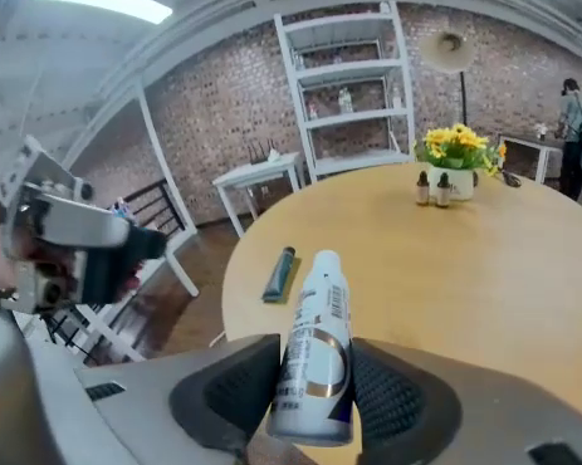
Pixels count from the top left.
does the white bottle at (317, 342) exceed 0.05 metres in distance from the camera yes
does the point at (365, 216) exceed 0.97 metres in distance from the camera no
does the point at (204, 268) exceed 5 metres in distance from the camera no
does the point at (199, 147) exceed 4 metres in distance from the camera no
